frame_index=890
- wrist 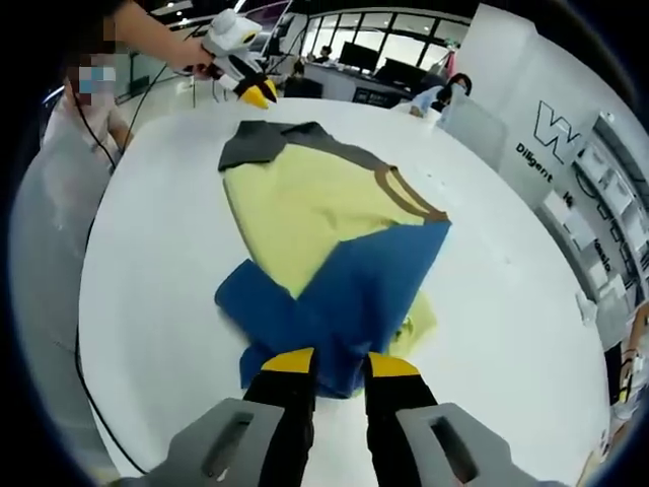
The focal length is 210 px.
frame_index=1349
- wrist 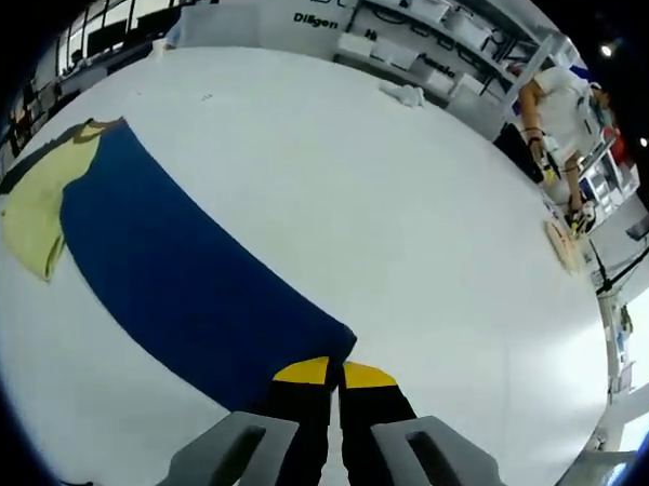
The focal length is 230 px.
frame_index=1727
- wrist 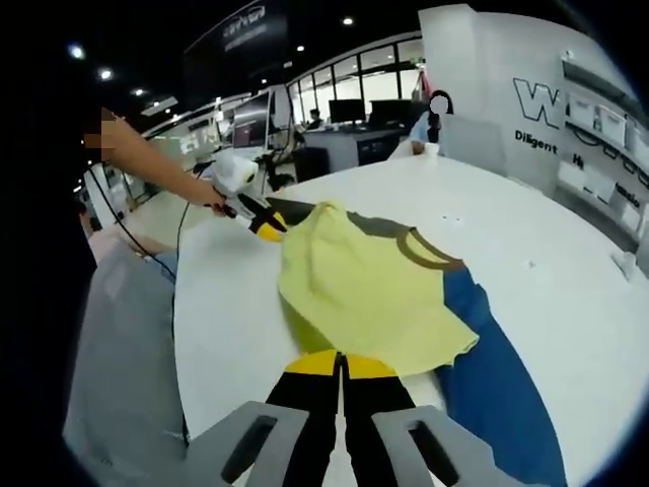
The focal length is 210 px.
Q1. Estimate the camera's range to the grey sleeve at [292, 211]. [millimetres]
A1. ~543 millimetres

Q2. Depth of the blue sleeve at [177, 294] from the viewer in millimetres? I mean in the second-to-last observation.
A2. ~124 millimetres

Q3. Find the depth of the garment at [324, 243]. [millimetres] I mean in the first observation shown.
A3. ~209 millimetres

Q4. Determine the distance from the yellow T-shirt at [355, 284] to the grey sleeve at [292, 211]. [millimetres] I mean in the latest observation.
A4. ~309 millimetres

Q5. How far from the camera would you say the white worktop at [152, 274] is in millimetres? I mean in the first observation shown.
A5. ~145 millimetres

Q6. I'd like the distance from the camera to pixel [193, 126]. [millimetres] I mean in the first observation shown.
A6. ~319 millimetres

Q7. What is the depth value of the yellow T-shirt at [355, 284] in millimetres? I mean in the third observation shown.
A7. ~316 millimetres

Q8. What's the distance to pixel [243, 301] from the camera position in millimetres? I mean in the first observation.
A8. ~137 millimetres

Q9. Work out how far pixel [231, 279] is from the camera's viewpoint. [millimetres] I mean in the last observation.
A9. ~356 millimetres

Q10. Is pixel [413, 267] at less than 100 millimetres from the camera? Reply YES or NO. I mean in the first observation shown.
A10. NO

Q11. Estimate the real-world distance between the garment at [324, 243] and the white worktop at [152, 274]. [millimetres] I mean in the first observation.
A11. ~175 millimetres

